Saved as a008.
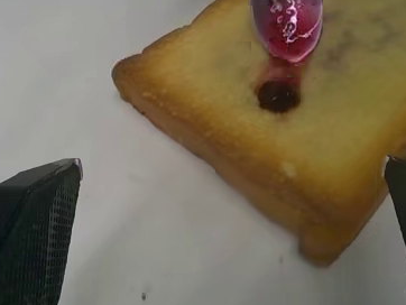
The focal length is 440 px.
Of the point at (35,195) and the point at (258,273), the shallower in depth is the point at (35,195).
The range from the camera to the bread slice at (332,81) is 15.4 cm.
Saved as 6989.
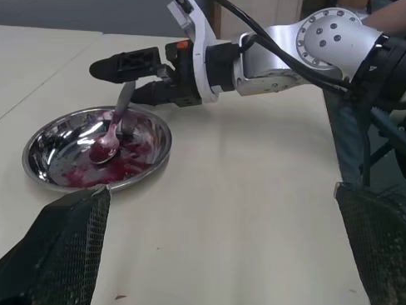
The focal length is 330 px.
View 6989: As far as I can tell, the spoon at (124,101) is 34.8 cm from the camera.
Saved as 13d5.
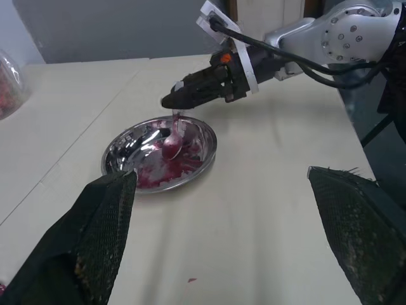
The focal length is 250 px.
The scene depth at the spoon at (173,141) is 32.4 cm.
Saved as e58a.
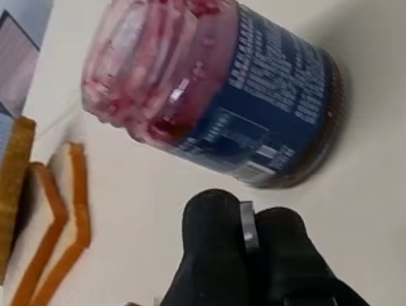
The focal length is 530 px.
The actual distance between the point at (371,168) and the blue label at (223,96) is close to 5.7 cm.
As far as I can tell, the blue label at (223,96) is 15.9 cm from the camera.
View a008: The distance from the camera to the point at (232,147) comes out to 14.5 cm.
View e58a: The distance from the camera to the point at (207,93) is 15.7 cm.
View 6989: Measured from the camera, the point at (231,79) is 32.4 cm away.
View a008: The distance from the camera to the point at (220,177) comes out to 16.2 cm.
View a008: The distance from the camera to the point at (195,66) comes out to 16.8 cm.
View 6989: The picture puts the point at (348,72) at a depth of 28.4 cm.
